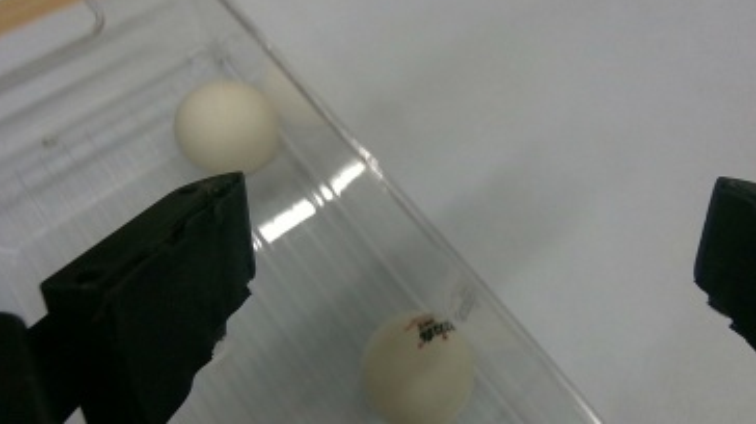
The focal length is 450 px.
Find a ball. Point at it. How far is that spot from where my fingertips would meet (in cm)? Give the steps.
Where the fingertips would meet: pixel (470, 204), depth ~ 11.4 cm
Ball: pixel (418, 364), depth ~ 14.4 cm
Ahead = object depth - fingertip depth = 14.4 - 11.4 = 3.0 cm
Right of the fingertips ~ -1.4 cm
Down from the fingertips ~ 5.3 cm
Straight-line distance = sqrt(ahead**2 + right**2 + down**2) = sqrt(3.0**2 + (-1.4)**2 + 5.3**2) = 6.2 cm
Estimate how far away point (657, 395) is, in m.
0.189
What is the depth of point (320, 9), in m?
0.245
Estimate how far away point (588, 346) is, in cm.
19.4
